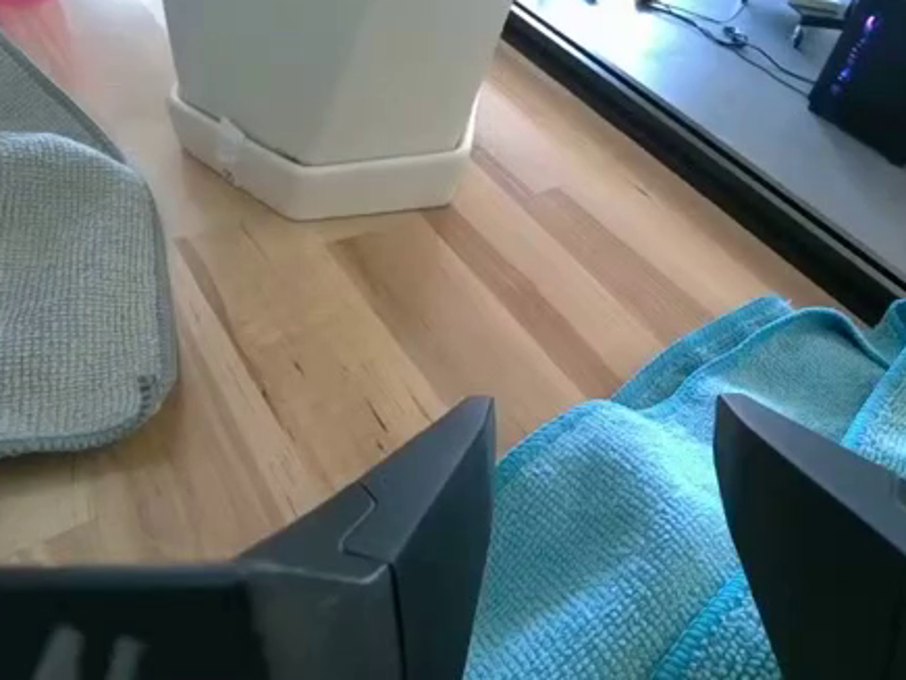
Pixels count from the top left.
fingertips to the grey microfiber towel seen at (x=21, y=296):
18.8 centimeters
